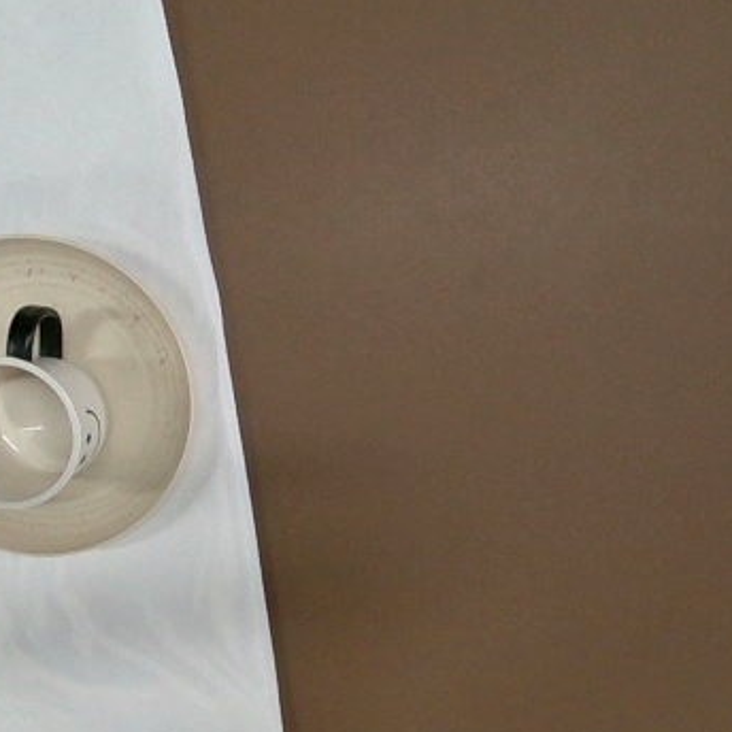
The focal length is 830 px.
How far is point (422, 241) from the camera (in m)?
0.575
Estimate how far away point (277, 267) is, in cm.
58.0
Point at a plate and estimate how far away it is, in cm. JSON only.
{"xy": [145, 369], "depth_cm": 58.8}
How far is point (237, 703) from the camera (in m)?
0.640
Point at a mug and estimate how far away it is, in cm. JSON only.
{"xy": [7, 433], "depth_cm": 59.8}
